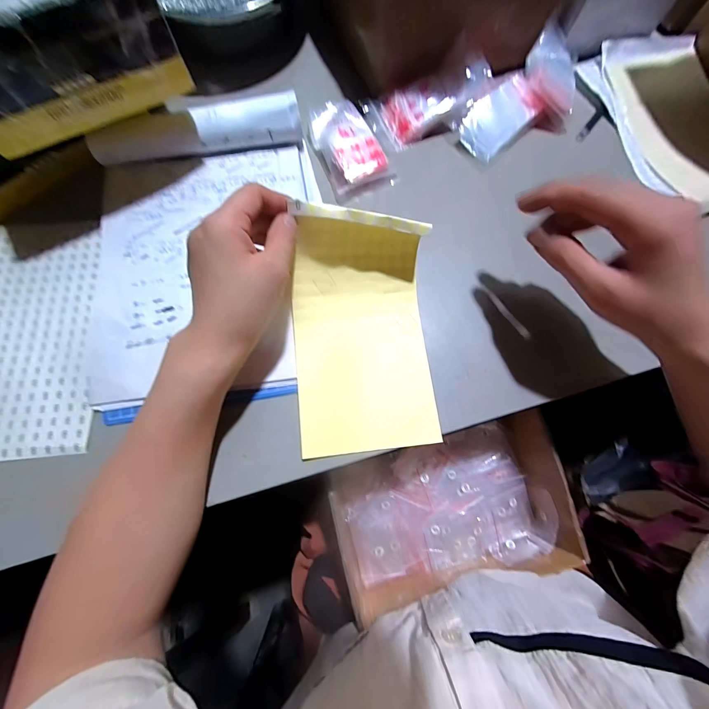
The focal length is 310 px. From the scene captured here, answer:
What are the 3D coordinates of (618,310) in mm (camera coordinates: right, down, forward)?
(179, -30, 212)

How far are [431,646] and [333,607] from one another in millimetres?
190

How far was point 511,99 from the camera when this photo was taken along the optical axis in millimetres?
361

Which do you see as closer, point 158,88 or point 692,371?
point 692,371

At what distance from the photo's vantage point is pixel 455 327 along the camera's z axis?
31.3 cm

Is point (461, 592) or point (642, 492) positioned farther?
point (642, 492)

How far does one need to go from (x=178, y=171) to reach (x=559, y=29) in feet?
1.601

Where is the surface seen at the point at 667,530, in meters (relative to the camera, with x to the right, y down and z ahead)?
(0.506, 0.284, 0.502)

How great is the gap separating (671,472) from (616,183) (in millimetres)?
484

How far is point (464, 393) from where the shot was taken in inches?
11.56

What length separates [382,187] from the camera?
0.352m

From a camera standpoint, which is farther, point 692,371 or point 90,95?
point 90,95

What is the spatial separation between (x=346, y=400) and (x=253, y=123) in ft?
1.002

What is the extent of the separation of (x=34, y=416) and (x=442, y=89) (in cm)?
52.8

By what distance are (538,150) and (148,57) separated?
41.1 centimetres

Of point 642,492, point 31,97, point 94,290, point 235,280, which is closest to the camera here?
point 235,280

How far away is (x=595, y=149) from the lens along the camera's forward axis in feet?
1.247

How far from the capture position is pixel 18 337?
0.299 metres

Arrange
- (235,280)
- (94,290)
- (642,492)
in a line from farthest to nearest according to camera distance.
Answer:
(642,492)
(94,290)
(235,280)

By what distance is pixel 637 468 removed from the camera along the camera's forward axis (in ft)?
2.135

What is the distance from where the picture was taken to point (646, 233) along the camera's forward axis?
0.191 metres

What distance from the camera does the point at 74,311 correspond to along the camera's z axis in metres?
0.307

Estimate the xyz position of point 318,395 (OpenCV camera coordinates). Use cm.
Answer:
(-3.3, 3.8, 28.8)
